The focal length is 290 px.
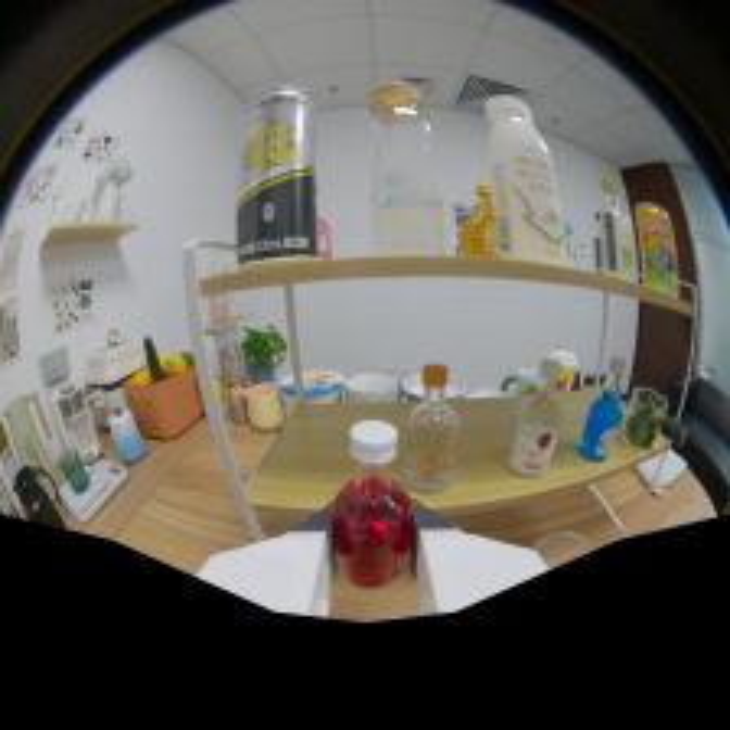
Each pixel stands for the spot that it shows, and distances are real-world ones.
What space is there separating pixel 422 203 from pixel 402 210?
1.3cm

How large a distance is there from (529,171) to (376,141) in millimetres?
102

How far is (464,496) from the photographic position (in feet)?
0.63

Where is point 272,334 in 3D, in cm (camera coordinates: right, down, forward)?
(-46.1, -16.4, 135.5)

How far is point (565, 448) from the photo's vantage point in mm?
227

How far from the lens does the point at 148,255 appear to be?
0.80 meters

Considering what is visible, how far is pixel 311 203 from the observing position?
157 mm

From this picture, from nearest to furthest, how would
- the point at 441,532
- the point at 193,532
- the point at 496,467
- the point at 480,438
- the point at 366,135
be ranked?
the point at 441,532 → the point at 496,467 → the point at 480,438 → the point at 193,532 → the point at 366,135

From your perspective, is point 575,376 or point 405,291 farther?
point 405,291

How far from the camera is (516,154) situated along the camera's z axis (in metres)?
0.13

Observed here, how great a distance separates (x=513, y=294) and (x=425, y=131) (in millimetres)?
2077

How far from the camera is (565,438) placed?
0.24 metres

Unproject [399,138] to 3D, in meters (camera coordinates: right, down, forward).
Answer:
(0.021, -0.141, 0.131)

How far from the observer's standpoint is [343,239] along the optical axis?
5.999 ft

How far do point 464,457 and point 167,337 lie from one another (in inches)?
47.92

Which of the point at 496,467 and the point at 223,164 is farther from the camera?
the point at 223,164

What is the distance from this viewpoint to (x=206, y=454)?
0.52 m
